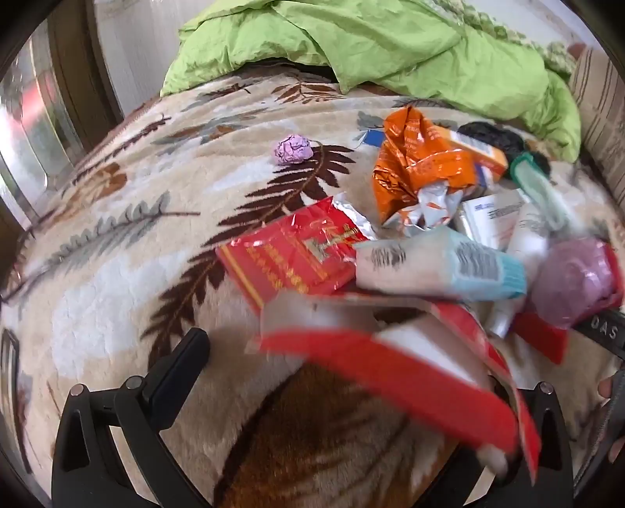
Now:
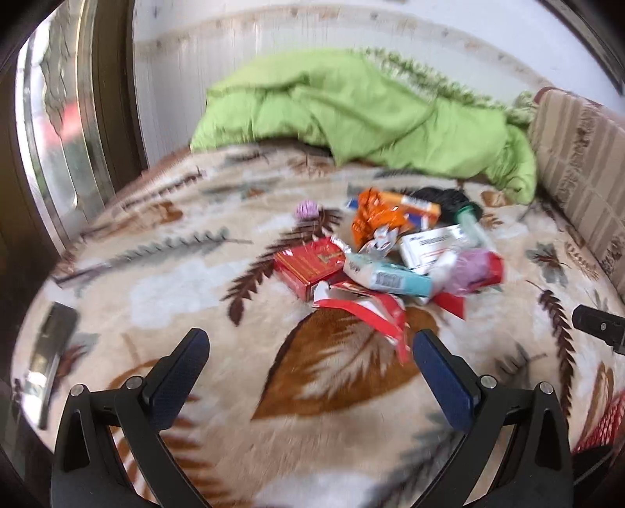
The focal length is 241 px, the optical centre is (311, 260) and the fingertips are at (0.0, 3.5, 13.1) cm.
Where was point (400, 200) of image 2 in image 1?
[450, 137]
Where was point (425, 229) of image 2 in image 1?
[491, 191]
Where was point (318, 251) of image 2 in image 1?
[306, 234]
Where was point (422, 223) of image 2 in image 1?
[486, 179]
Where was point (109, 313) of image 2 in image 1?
[39, 347]
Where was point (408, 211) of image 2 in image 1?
[473, 157]
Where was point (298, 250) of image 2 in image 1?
[270, 231]
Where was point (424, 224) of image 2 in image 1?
[489, 180]
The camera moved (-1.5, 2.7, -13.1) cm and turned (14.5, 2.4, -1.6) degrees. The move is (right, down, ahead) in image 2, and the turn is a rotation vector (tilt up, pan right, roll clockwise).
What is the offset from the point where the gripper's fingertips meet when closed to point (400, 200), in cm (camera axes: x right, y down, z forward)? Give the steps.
Same point in image 1: (450, 137)
Lens distortion: too large to triangulate
Depth by eye ≈ 31.0 cm
Right of the camera ≈ 12.3 cm
Down from the camera ≈ -8.3 cm
From the fingertips = (right, down, depth) - fingertips = (12.3, -8.3, 31.0) - (0.0, 3.5, 13.1) = (12.3, -11.8, 17.9) cm
Between the fingers? no
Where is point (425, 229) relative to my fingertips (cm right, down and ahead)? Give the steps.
Same point in image 1: (491, 191)
Lens distortion: too large to triangulate
Depth by eye ≈ 28.2 cm
Right of the camera ≈ 14.6 cm
Down from the camera ≈ -3.9 cm
From the fingertips = (right, down, depth) - fingertips = (14.6, -3.9, 28.2) - (0.0, 3.5, 13.1) = (14.6, -7.4, 15.1) cm
Between the fingers? no
